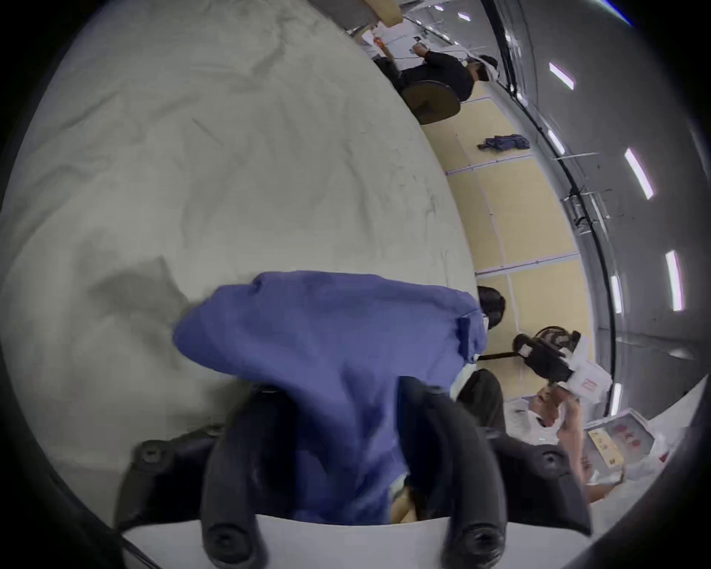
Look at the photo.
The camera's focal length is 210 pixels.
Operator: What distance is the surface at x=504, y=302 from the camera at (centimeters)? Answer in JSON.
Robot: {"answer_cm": 118.3}
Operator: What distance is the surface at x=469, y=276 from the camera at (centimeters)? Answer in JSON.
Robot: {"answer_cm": 82.3}
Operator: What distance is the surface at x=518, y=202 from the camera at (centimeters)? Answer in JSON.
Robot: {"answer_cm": 131.0}
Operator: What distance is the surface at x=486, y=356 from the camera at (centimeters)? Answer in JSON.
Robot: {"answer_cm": 130.1}
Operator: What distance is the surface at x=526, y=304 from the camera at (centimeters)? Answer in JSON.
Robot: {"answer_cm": 123.1}
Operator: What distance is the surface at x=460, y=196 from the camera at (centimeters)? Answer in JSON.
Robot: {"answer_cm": 160.6}
